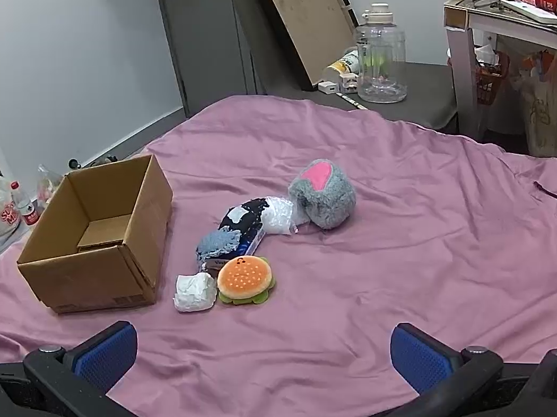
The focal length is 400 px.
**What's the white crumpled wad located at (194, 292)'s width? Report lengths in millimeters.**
46 mm

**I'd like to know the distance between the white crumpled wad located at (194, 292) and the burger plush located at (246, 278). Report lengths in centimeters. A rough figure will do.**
6 cm

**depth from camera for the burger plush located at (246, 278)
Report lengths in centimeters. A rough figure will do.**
41 cm

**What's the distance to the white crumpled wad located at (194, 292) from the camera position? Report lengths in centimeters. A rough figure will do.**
40 cm

